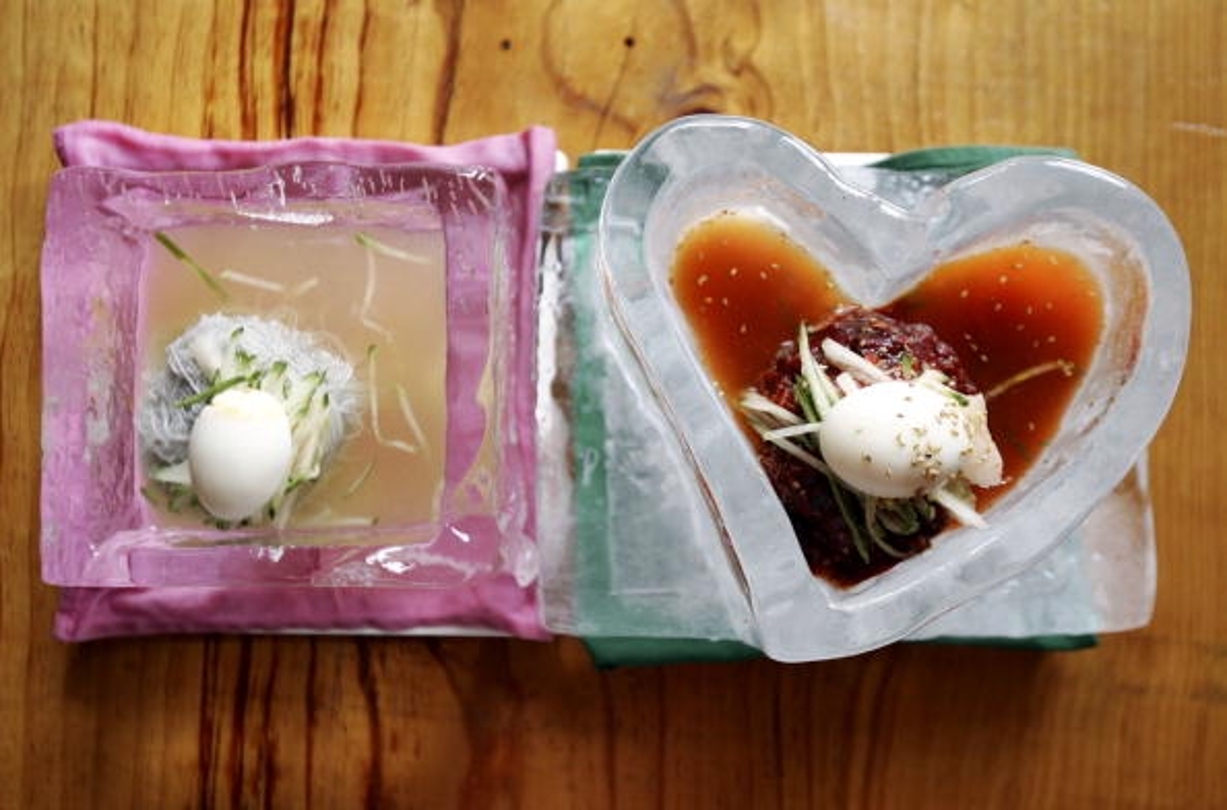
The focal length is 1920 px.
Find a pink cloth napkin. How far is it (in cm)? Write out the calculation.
Position in the image: (321, 602)
Endpoints: (300, 631), (350, 139)
Span in pixels = √((350 - 300)² + (631 - 139)²) = 495 px
Actual span ≈ 20.0 cm
Depth = focal length × actual span / span in pixels = 1920 × 20.0 / 495 = 77.6 cm
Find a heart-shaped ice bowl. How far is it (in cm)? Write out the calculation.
Position in the image: (876, 277)
Endpoints: (604, 269), (1161, 418)
Span in pixels = √((1161 - 604)² + (418 - 269)²) = 577 px
Actual span ≈ 20.8 cm
Depth = focal length × actual span / span in pixels = 1920 × 20.8 / 577 = 69.2 cm
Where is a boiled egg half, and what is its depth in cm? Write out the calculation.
Position in the image: (907, 439)
Endpoints: (819, 434), (996, 447)
Span in pixels = √((996 - 819)² + (447 - 434)²) = 177 px
Actual span ≈ 6.2 cm
Depth = focal length × actual span / span in pixels = 1920 × 6.2 / 177 = 67.3 cm
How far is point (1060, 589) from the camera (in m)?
0.77
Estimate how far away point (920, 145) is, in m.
0.79
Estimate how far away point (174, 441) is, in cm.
73.1
